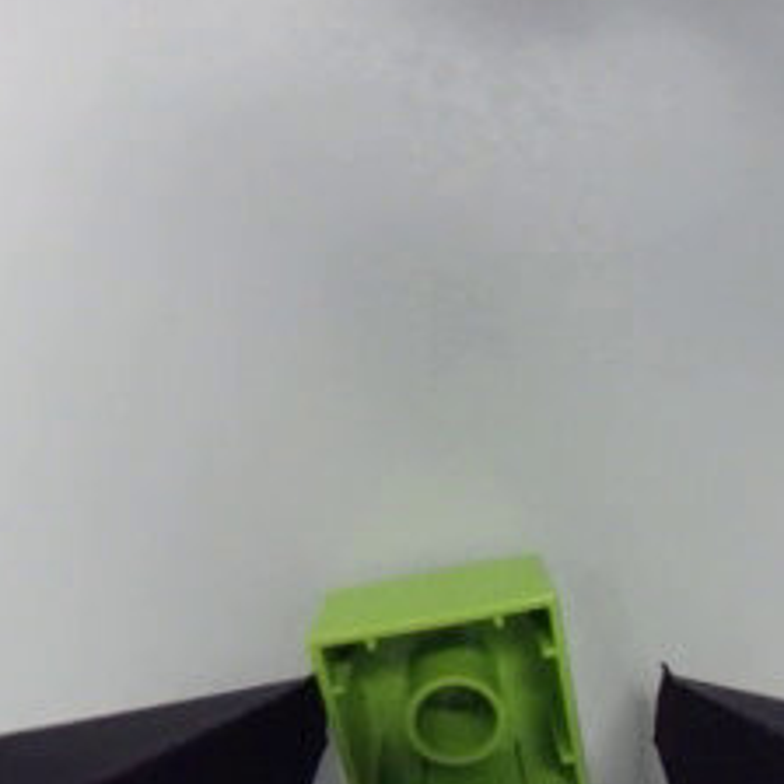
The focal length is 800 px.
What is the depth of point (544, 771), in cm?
10.4
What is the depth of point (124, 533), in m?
0.114
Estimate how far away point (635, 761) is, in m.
0.126
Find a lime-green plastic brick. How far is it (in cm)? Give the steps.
Position in the image: (439, 645)
Edge pixels: (329, 720), (567, 676)
Size in the image = √((567 - 329)² + (720 - 676)²) = 242 px
Physical size ≈ 3.1 cm
Distance from the camera = focal length · physical size / size in the image = 800 · 3.1 / 242 = 10.2 cm
